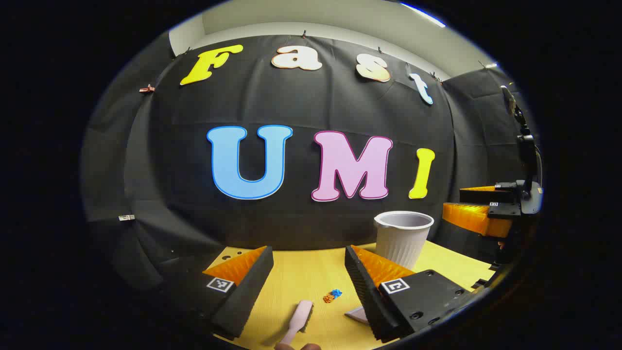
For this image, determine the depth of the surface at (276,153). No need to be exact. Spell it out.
twenty-two inches
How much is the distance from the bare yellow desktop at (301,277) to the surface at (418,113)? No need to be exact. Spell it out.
forty-three inches
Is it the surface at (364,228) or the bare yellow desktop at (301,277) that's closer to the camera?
the bare yellow desktop at (301,277)
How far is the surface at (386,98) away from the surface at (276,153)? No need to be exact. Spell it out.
twenty-five inches
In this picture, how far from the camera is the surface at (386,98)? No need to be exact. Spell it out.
twenty-five inches
